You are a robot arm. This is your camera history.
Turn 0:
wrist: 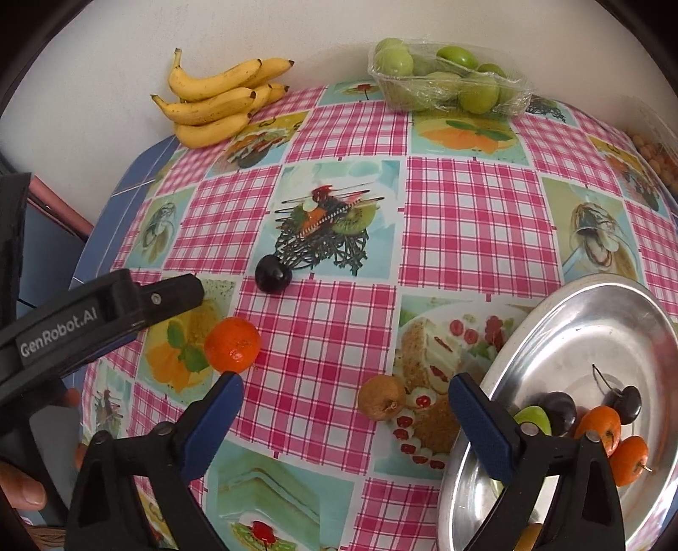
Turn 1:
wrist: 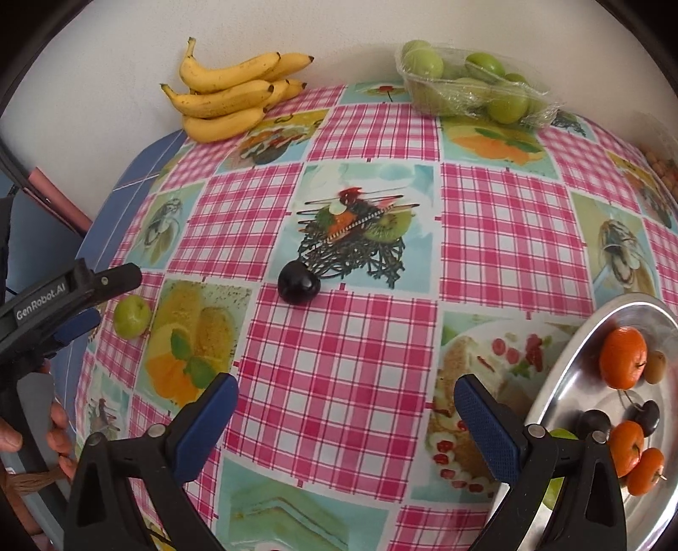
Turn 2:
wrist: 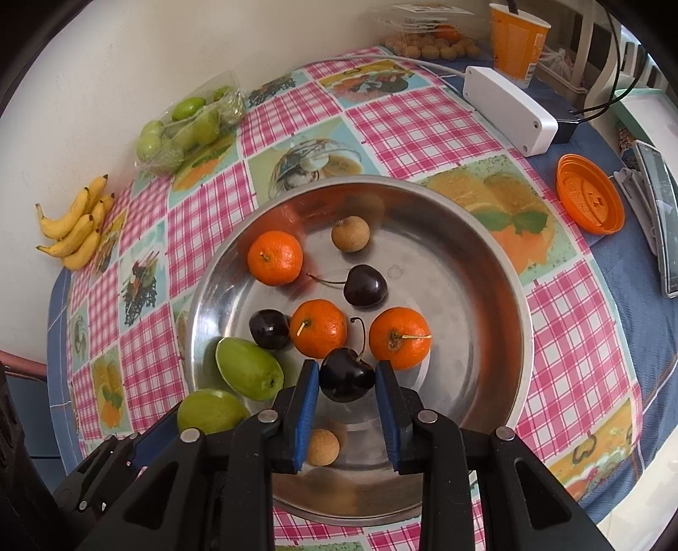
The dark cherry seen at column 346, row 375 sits 4.6 inches from the camera.
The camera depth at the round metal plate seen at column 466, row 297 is 6.3 inches.
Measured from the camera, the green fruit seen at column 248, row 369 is 6.1 inches away.
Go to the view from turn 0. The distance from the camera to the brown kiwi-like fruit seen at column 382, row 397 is 5.1 inches.
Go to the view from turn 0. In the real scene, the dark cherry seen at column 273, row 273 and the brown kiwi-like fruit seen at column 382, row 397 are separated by 4.2 inches, point to point.
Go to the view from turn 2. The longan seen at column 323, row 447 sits 5.7 inches from the camera.
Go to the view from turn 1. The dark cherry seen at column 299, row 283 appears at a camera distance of 6.2 inches.
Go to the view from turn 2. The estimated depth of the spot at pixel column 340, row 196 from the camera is 7.1 inches.
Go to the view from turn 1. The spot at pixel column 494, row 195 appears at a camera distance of 6.6 inches.
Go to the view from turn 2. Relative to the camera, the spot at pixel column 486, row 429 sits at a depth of 4.8 inches.
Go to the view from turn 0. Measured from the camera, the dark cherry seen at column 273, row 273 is 6.9 inches away.
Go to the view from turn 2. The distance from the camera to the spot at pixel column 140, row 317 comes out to 9.4 inches.
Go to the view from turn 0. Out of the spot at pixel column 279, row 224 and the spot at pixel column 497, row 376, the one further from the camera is the spot at pixel column 279, row 224.
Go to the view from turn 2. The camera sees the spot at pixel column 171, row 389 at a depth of 8.1 inches.
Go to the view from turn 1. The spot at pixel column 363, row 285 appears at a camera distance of 6.6 inches.
